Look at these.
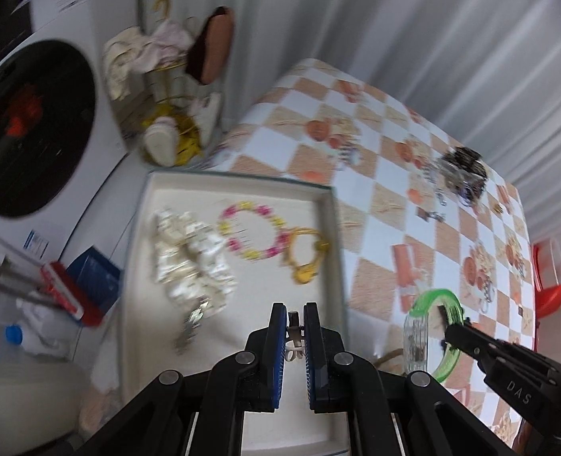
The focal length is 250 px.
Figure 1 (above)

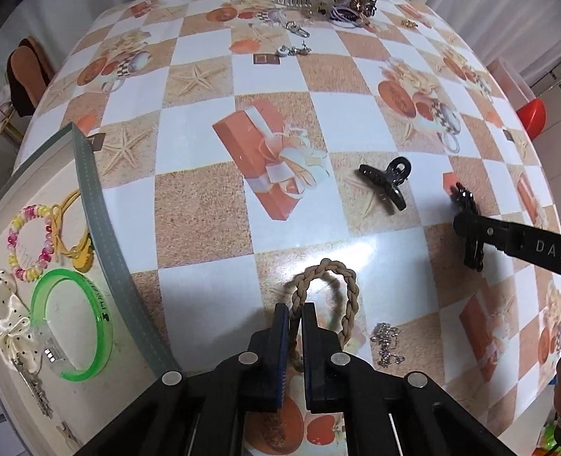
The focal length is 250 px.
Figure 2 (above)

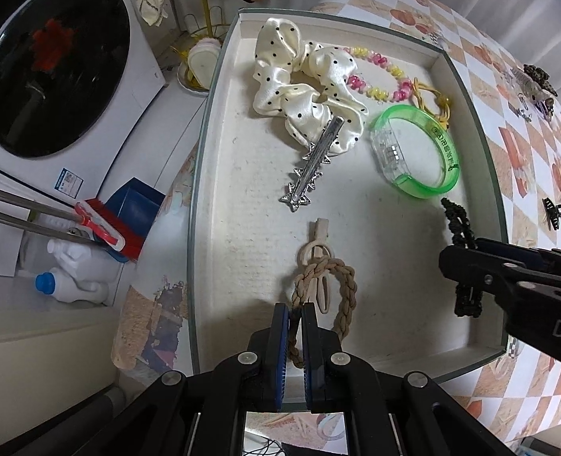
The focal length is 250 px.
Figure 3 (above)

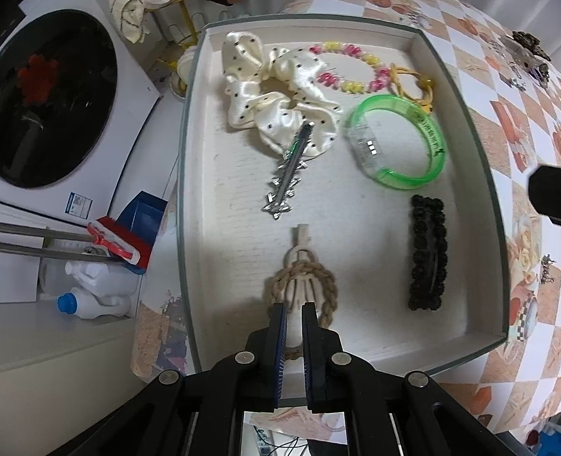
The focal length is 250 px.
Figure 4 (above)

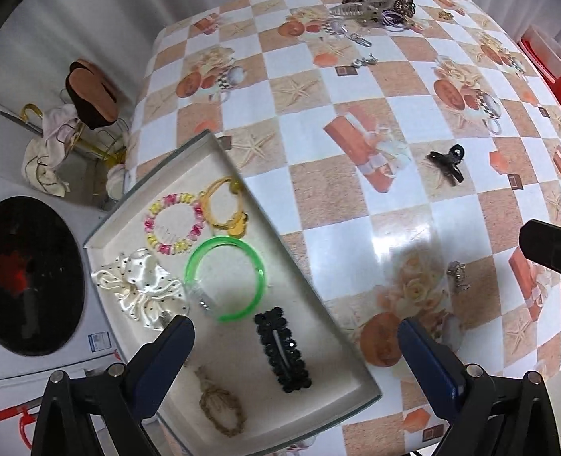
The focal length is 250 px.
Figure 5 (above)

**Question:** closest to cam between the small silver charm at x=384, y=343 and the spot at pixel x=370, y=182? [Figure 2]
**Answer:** small silver charm at x=384, y=343

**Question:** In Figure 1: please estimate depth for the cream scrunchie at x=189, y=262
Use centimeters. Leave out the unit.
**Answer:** 21.8

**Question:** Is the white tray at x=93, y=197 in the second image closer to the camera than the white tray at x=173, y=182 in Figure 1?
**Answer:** yes

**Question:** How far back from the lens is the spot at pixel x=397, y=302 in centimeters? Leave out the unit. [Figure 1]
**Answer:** 27.5

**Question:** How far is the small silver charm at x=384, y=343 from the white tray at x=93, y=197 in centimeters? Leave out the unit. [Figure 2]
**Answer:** 22.7

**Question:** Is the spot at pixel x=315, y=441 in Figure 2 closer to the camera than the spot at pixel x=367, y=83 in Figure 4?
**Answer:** yes

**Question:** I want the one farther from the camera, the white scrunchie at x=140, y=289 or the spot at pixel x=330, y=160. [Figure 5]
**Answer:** spot at pixel x=330, y=160

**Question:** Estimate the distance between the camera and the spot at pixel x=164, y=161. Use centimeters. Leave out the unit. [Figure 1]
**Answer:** 86.7

